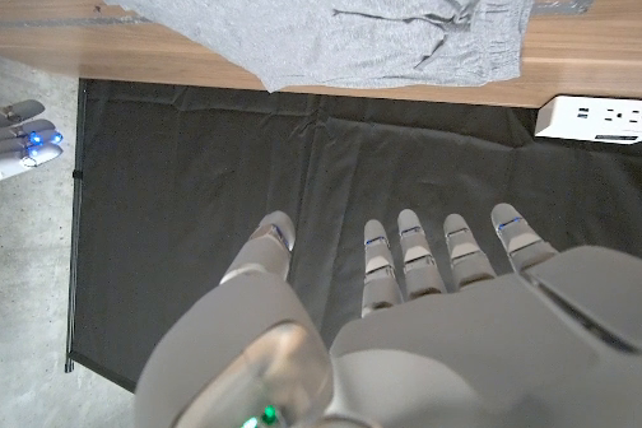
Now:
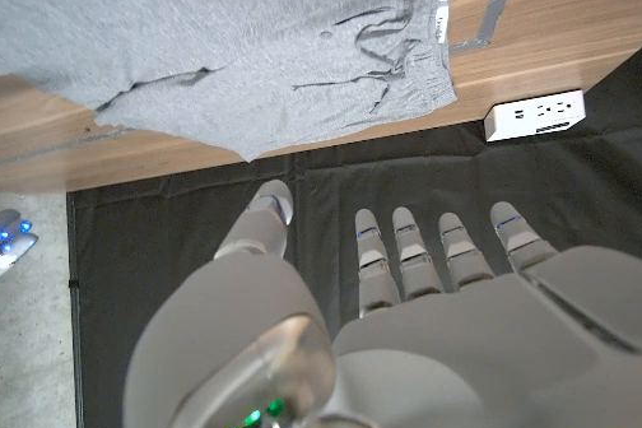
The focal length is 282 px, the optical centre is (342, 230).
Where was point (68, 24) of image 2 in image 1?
out of view
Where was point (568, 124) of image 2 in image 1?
[636, 138]
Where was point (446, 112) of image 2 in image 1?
[500, 89]
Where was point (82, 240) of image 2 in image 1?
[90, 132]
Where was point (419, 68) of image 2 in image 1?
[489, 23]
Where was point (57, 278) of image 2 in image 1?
[63, 165]
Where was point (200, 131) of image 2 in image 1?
[221, 42]
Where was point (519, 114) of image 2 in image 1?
[583, 112]
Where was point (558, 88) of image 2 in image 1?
[640, 93]
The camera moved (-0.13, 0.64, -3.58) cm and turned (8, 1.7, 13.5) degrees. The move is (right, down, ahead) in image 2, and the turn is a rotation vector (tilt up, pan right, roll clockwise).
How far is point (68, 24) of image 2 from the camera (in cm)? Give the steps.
In image 1: out of view, so can't triangulate
Depth: about 26.0 cm
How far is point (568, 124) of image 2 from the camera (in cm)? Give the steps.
In image 1: (636, 138)
Lens distortion: small, but non-square pixels can throw off triangulation
Depth: about 50.9 cm
